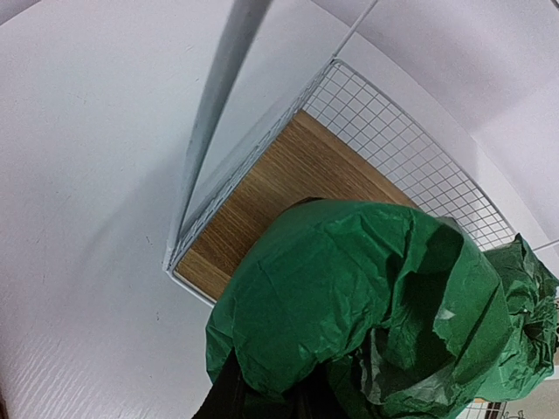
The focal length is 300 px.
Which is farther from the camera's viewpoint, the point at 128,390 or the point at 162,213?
the point at 162,213

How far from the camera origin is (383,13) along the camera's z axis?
38.8cm

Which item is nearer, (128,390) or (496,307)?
(496,307)

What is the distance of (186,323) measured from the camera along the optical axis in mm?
187

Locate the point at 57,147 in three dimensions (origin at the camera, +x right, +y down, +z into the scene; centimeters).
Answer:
(-17.1, -4.5, 19.2)

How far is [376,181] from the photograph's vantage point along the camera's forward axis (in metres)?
0.28

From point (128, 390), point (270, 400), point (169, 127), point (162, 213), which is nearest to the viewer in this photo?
point (270, 400)

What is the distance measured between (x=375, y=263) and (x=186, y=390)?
16.5 cm

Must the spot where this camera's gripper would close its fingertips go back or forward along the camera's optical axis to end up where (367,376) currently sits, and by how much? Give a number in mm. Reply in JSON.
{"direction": "back", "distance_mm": 22}

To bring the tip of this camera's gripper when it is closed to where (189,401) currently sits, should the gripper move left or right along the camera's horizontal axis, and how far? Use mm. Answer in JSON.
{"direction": "left", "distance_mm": 56}

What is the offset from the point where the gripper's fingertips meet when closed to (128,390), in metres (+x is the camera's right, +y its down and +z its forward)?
(-0.095, 0.071, 0.062)

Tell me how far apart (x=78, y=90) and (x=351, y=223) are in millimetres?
258

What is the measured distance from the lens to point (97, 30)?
24.2 centimetres

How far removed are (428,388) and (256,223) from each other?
166 mm

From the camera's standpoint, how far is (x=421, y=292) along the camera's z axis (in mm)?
78

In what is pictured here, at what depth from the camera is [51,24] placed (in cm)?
22.5

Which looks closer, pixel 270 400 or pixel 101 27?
pixel 270 400

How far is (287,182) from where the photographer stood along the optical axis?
0.24 m

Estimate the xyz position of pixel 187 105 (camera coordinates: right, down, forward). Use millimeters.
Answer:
(-75, -89, 248)

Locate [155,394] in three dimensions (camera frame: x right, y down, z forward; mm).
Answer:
(-78, 127, 161)

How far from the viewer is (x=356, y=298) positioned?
0.08 metres

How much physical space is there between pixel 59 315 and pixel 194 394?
106 mm

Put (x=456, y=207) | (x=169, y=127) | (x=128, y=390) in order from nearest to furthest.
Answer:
(x=128, y=390) → (x=169, y=127) → (x=456, y=207)

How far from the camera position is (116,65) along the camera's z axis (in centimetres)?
23.6

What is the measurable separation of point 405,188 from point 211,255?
0.739 ft

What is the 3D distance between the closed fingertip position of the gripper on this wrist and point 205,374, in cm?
11.6

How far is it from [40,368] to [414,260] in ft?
0.74
